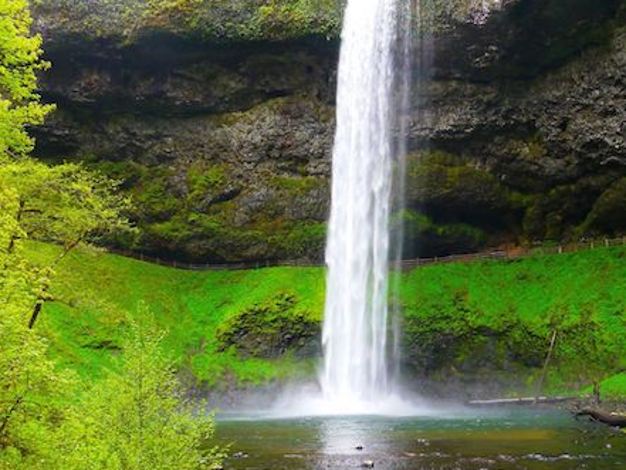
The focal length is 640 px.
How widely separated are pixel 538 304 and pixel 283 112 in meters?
21.0

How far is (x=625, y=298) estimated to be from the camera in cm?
3330

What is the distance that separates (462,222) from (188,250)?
63.4 ft

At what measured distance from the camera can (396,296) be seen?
3831 centimetres

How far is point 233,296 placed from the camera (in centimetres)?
4230

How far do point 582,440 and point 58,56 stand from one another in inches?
1506

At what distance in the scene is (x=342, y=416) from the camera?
29.2 metres

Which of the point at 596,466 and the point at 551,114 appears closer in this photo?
the point at 596,466

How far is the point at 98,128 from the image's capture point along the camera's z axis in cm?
4621

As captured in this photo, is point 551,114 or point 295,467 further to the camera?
point 551,114

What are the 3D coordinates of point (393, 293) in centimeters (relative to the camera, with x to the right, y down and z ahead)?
(495, 352, 3841)

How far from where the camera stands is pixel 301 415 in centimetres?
3079

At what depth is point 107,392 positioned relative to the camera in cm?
1005

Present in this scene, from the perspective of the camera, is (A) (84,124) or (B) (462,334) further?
(A) (84,124)

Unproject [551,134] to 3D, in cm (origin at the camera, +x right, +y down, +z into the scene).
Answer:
(1434, -606, 3716)

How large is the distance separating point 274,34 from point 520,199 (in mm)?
18796

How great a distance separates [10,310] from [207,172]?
1540 inches

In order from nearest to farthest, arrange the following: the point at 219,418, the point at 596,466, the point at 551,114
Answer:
the point at 596,466 < the point at 219,418 < the point at 551,114

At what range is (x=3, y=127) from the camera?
51.5 ft

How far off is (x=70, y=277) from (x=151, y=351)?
10.9 metres

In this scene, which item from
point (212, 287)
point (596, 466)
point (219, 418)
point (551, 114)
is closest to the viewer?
point (596, 466)

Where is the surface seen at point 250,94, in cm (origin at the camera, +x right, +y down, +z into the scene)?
(-415, -957, 4397)

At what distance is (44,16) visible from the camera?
133 ft
